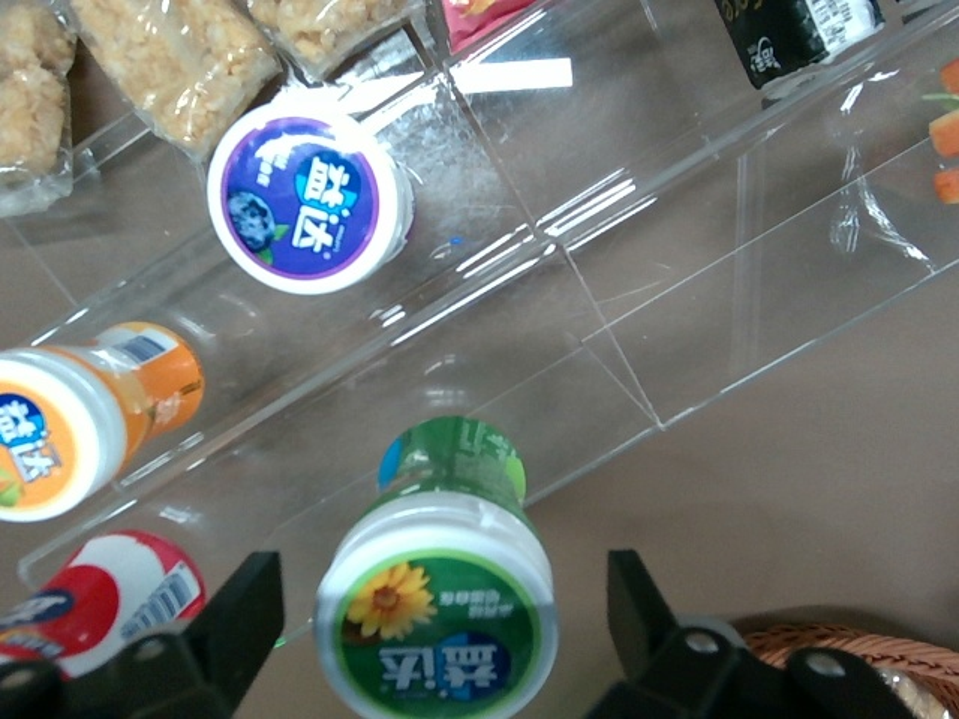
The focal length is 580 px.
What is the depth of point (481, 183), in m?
0.327
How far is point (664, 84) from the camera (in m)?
0.317
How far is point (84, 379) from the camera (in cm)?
18.3
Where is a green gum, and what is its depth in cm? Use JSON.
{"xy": [436, 607], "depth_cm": 12.4}
